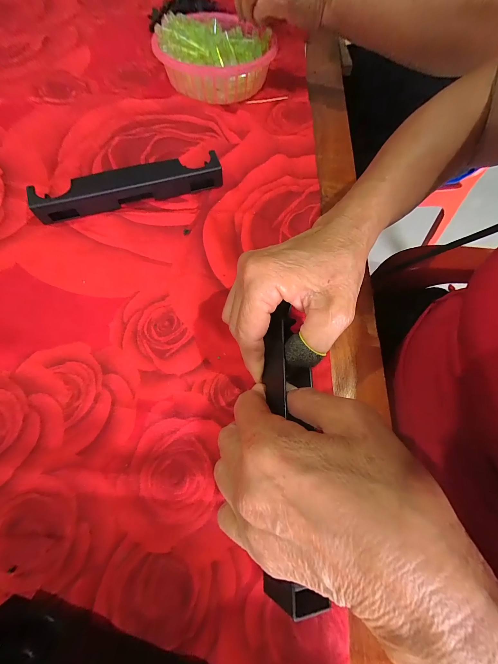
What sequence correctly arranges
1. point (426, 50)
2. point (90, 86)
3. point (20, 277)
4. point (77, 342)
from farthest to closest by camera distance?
1. point (90, 86)
2. point (426, 50)
3. point (20, 277)
4. point (77, 342)

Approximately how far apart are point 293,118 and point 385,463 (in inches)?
17.33

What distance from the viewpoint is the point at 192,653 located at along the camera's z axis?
14.1 centimetres

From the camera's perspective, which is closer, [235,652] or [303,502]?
[303,502]

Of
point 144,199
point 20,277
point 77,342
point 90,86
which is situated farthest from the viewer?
point 90,86

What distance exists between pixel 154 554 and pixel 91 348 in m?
0.155

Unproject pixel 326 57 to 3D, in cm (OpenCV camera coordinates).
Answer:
(13.2, -47.1, 44.4)

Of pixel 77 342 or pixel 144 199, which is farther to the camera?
pixel 144 199

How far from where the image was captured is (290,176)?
1.015 feet

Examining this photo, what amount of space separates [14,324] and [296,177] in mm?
325

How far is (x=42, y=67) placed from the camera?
376 millimetres

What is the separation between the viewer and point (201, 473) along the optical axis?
6.95 inches

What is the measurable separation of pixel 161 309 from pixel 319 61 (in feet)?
1.740

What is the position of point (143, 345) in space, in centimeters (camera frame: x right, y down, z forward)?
(-8.9, 1.1, 22.0)

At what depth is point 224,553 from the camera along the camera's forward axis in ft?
0.531

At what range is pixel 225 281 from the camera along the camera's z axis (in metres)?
0.250

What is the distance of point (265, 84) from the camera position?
1.349ft

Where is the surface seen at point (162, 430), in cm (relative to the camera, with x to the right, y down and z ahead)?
(-6.3, 7.3, 19.1)

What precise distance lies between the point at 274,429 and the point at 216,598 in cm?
11.5

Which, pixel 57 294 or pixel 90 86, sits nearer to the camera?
pixel 57 294

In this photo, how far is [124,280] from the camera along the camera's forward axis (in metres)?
0.245

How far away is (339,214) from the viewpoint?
19.3cm

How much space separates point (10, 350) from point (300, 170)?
350 mm
